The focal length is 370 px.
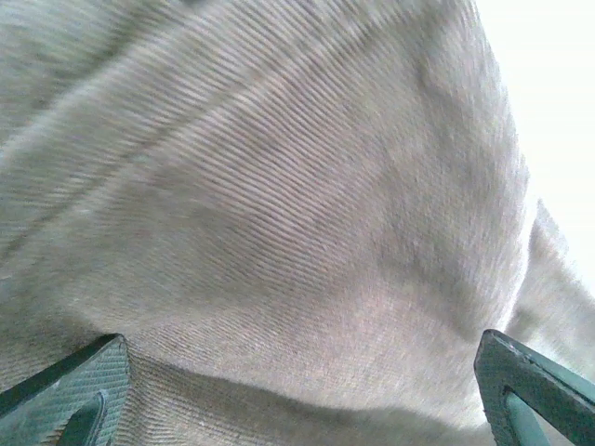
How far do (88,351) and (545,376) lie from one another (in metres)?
0.094

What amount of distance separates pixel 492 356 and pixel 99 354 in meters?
0.092

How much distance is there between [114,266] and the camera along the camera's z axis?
3.43 inches

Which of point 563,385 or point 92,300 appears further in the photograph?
point 92,300

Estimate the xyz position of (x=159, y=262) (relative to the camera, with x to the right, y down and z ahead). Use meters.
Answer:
(-0.034, 0.009, 0.089)

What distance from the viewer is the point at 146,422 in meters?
0.099

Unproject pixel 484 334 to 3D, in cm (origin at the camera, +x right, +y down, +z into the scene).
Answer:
(4.8, 2.7, 9.1)

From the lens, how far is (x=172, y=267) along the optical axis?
9.0 cm

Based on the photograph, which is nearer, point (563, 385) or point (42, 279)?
point (563, 385)

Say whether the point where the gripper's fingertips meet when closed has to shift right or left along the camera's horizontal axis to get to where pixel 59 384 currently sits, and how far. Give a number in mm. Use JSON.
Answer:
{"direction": "left", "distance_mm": 47}

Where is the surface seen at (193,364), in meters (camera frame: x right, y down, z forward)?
(-0.028, 0.037, 0.097)

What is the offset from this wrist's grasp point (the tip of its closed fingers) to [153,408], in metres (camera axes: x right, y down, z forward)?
(-0.041, 0.017, 0.003)

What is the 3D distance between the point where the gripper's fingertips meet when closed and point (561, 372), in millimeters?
56

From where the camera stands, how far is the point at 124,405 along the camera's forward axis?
3.68 inches

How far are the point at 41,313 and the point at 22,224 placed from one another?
2.2 centimetres

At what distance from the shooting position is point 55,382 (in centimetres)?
6.8

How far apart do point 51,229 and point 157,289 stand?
2.7 centimetres

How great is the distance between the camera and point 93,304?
0.088m

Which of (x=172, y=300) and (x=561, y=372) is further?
(x=172, y=300)

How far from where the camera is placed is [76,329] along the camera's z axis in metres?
0.088

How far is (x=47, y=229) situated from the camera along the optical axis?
81 mm

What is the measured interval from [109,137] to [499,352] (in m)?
0.100

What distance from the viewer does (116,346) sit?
0.089m

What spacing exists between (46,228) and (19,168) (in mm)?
14
